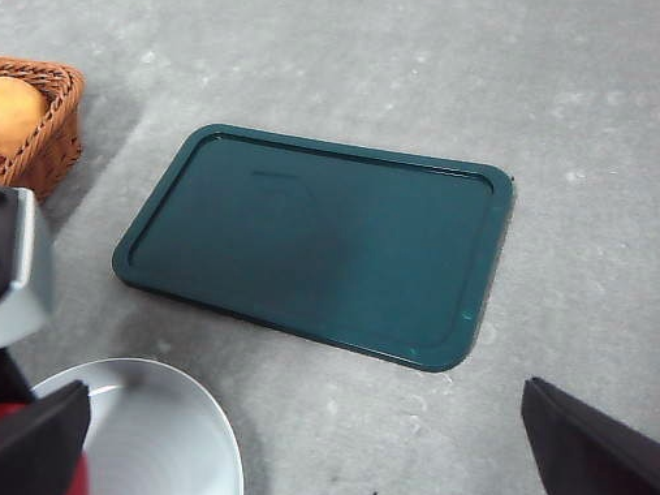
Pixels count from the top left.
The plate at [160, 447] — how far ahead of the fingertips along the approach axis? 7.4 inches
wrist view, how much up or down to line the jaws with the plate at [160, 447]? Down: 6.5 inches
Looking at the image, is the plate at [160, 447] situated on the gripper's left or right? Left
